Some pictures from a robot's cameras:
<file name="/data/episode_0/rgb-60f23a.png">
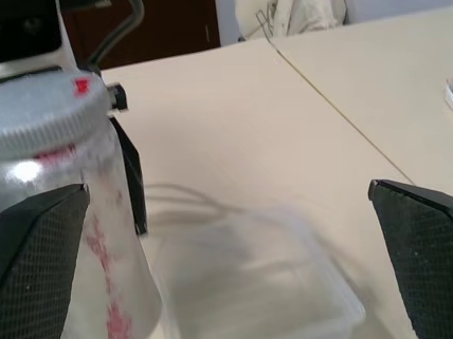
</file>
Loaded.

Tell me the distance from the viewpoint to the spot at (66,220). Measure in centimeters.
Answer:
8.2 cm
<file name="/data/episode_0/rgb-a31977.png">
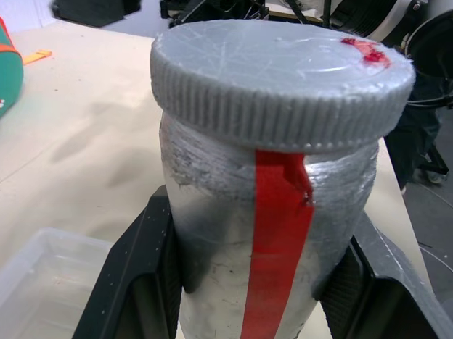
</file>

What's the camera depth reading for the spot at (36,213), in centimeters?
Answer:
25.3 cm
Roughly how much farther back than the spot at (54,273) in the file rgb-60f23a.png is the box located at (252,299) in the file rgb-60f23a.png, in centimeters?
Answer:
20.6 cm
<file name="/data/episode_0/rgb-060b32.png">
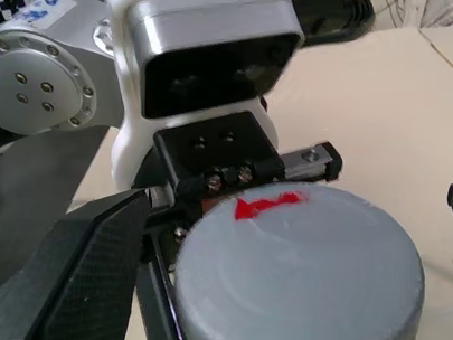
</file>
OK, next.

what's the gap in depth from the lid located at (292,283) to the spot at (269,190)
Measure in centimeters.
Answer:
2.0 cm
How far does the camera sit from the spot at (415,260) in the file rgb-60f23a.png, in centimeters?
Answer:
8.5 cm
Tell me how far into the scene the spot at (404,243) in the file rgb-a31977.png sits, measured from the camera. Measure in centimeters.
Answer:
26.2 cm
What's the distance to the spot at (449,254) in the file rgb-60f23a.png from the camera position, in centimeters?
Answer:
7.4 cm
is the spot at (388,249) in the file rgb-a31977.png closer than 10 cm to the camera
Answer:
Yes
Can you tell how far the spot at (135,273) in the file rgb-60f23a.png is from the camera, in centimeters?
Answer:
16.3 cm
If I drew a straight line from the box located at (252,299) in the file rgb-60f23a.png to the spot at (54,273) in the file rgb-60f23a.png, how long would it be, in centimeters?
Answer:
22.2 cm
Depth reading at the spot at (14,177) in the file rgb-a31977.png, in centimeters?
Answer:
28.9 cm
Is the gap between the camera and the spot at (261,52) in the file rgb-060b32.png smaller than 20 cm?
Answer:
Yes
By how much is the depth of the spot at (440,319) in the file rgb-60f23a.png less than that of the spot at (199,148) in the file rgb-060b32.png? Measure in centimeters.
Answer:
5.7 cm
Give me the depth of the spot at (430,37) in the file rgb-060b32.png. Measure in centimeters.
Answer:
58.7 cm
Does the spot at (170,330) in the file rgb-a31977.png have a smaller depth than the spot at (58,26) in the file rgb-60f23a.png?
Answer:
Yes
